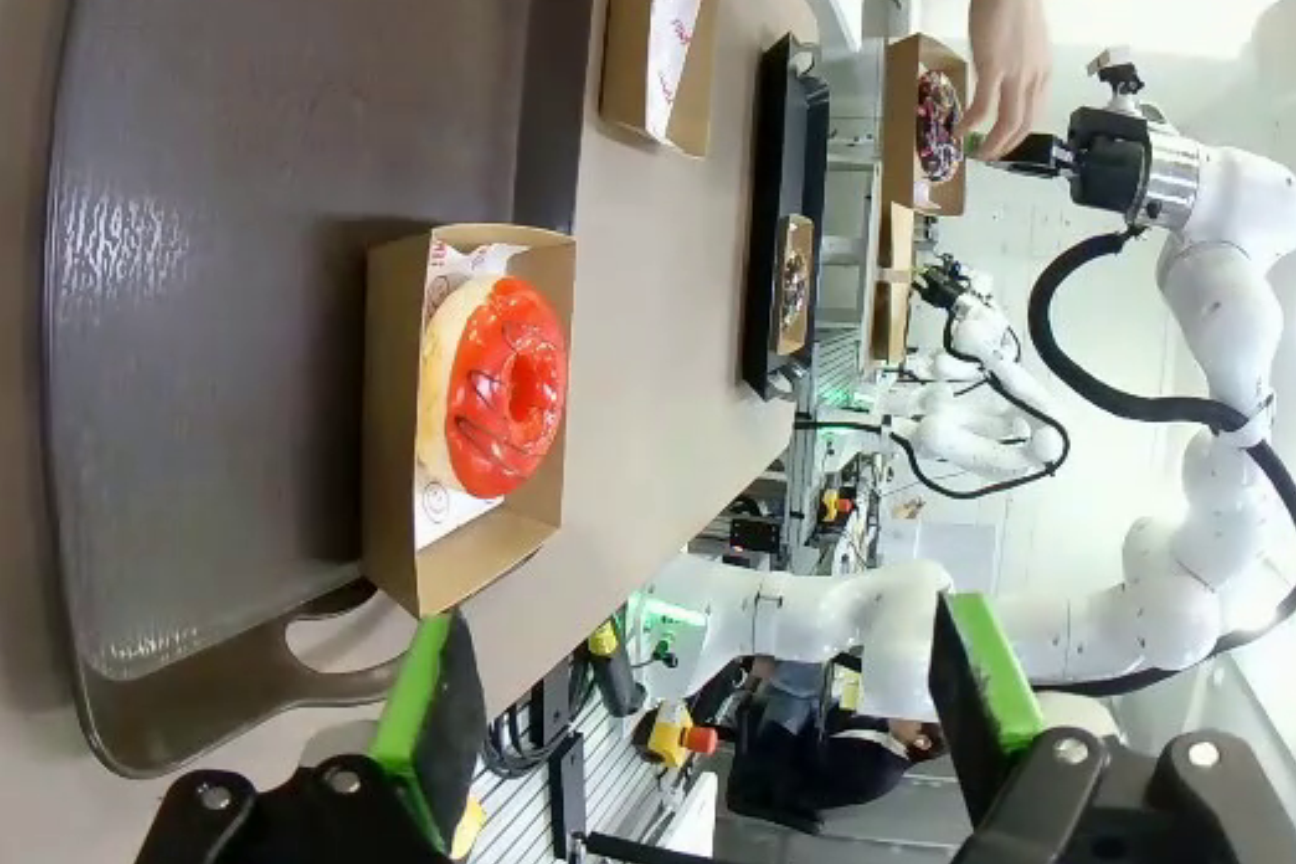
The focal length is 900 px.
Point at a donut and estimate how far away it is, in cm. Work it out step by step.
Location: (495, 363)
Edge pixels: (485, 498), (501, 280)
Span in pixels = sqrt((501 - 485)**2 + (498 - 280)**2) = 219 px
Actual span ~ 8.9 cm
Depth = focal length * actual span / span in pixels = 900 * 8.9 / 219 = 36.6 cm
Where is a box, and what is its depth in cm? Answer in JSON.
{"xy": [413, 579], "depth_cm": 29.8}
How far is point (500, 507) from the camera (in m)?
0.413
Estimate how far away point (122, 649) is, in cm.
20.4
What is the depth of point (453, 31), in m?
0.349
